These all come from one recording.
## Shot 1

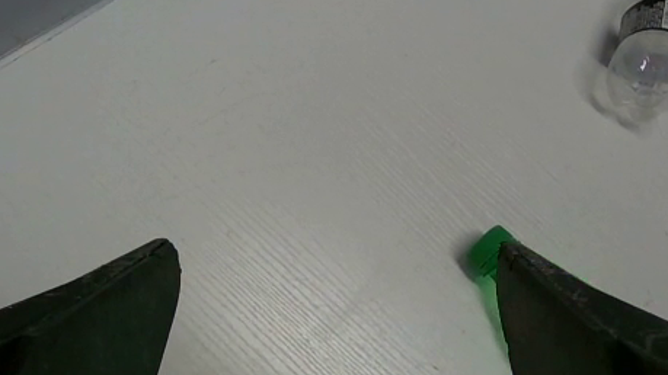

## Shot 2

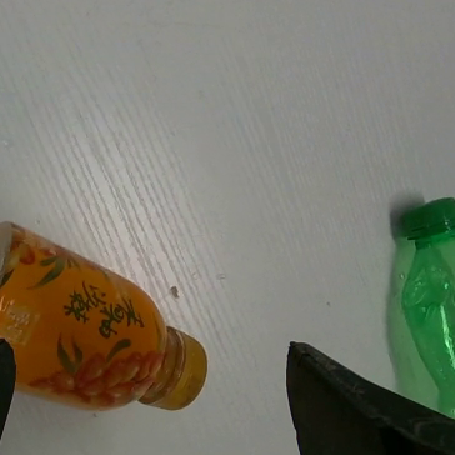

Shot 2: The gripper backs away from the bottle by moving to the right.
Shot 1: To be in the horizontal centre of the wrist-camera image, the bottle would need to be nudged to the left.
